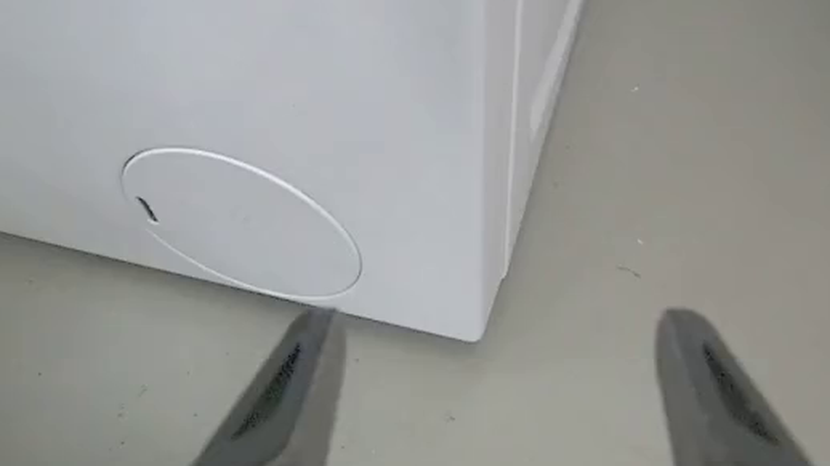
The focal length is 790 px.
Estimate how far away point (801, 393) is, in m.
0.419
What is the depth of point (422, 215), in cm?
31.6
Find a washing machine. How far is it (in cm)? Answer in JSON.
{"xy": [23, 5], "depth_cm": 27.0}
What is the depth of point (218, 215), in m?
0.357
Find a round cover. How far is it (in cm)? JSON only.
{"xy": [241, 221], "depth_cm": 35.4}
